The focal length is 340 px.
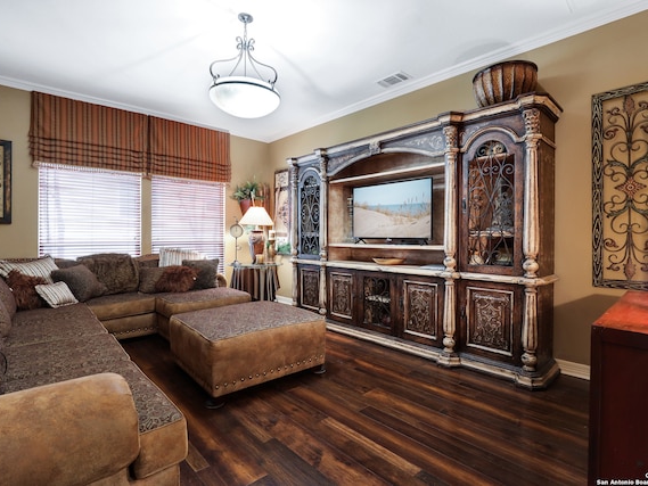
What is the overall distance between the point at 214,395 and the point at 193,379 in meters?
0.43

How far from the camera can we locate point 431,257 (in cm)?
370

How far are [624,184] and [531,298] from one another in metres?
1.06

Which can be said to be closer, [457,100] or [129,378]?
[129,378]

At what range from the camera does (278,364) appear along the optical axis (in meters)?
2.52

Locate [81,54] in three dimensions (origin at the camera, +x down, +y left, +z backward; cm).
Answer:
(-173, 222, -319)

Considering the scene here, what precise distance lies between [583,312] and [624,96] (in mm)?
1631

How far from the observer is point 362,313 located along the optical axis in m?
3.72

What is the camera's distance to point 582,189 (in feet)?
8.75

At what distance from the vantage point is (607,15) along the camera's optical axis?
252 centimetres

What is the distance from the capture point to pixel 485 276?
275 cm

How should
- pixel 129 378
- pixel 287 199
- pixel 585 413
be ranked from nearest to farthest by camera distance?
pixel 129 378 < pixel 585 413 < pixel 287 199

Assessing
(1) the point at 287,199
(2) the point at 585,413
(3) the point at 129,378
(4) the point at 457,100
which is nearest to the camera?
(3) the point at 129,378

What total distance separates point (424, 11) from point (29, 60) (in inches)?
144

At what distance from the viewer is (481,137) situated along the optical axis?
9.25ft

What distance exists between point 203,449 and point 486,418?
166 centimetres

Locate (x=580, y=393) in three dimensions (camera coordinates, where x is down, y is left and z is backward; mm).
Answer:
(1071, -1825, -2423)

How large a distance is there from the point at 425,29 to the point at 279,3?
1.17m

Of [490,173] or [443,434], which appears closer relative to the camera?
[443,434]

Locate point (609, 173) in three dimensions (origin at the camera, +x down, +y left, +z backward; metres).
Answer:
(-0.52, -2.13, -2.53)

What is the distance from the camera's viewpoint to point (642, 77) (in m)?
2.42

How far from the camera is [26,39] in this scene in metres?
2.96

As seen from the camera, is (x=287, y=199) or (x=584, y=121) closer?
(x=584, y=121)
